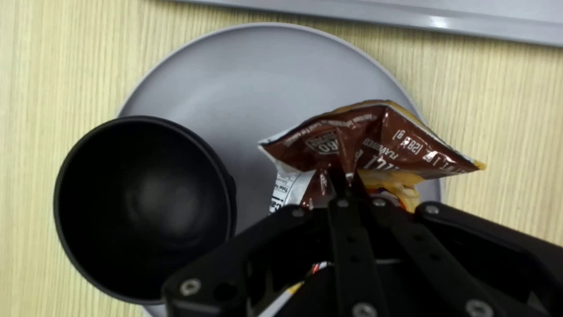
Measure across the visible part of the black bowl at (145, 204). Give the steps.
Real size ≈ 12.1 cm
Edge pixels: (74, 265), (204, 142)
Size in pixels = √((204 - 74)² + (265 - 142)²) = 179 px
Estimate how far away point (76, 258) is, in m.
0.21
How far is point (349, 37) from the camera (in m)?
0.25
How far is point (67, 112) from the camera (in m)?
0.28
